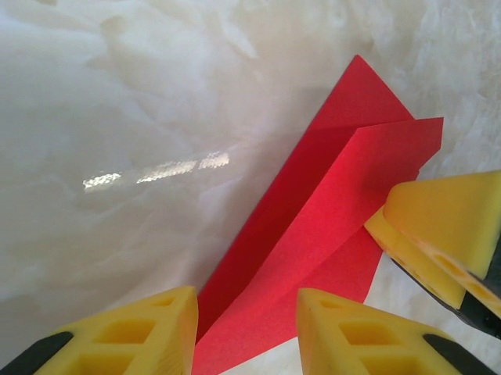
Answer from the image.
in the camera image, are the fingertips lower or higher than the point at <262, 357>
higher
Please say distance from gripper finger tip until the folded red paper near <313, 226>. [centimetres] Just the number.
3.8
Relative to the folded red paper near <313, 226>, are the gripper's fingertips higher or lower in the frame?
lower
